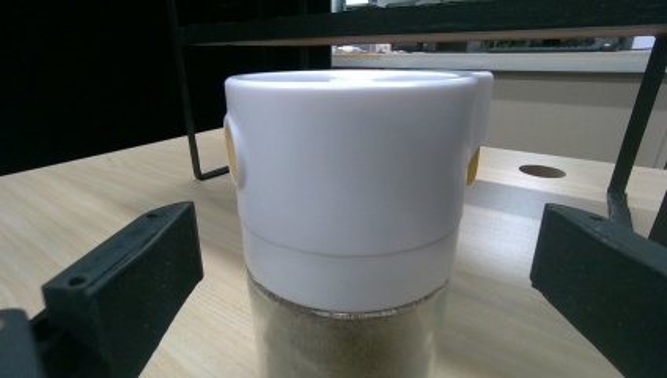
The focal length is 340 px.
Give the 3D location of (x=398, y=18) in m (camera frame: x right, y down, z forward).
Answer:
(0.041, -0.107, 0.211)

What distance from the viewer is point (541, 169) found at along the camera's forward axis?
0.432m

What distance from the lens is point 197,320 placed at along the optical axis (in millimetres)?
193

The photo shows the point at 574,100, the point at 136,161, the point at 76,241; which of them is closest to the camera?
the point at 76,241

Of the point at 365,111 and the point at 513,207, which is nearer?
the point at 365,111

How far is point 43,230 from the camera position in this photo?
0.932 feet

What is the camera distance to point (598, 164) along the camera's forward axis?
450 millimetres

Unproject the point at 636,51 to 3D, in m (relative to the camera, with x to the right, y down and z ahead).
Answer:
(1.161, -0.530, 1.297)

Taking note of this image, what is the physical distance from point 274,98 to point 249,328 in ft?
0.522

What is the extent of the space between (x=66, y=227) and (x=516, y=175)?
18.49 inches

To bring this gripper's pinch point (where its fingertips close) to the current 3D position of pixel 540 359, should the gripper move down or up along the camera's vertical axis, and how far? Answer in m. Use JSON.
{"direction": "down", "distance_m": 0.077}

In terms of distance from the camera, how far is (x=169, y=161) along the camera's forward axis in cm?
45.0

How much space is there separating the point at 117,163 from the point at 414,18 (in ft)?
1.360

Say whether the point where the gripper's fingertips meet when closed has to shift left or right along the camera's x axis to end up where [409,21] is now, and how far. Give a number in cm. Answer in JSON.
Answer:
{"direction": "right", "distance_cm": 3.8}

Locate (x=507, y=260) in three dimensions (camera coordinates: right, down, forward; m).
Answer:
(0.127, 0.051, 0.247)

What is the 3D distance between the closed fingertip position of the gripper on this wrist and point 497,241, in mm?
204

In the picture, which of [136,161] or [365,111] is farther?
[136,161]

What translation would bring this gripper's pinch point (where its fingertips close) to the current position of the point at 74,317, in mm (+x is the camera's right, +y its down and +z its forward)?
(-50, 12, -59)

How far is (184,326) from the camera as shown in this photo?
18.9 cm

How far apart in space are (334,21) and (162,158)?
334 millimetres

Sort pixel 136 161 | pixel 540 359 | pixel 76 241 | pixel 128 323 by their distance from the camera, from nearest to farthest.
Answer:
pixel 128 323 < pixel 540 359 < pixel 76 241 < pixel 136 161

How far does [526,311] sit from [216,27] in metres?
0.333

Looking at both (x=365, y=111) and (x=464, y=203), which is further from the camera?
(x=464, y=203)

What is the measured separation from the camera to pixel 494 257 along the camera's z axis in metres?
0.252

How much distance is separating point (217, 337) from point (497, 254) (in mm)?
202

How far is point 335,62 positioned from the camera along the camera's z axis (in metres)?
1.808

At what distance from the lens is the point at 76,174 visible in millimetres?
407
